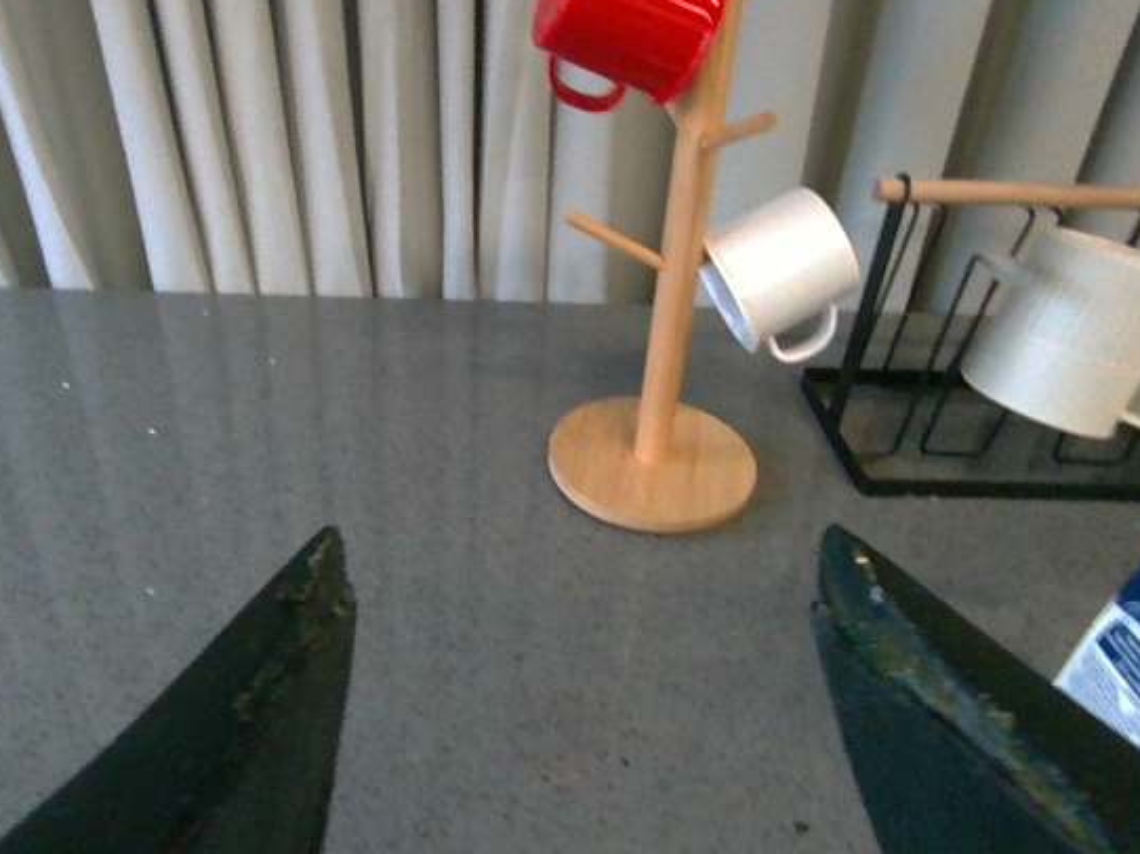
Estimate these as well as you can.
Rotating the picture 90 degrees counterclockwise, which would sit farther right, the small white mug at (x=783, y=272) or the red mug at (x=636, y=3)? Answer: The small white mug.
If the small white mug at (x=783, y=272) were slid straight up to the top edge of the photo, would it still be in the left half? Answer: No.
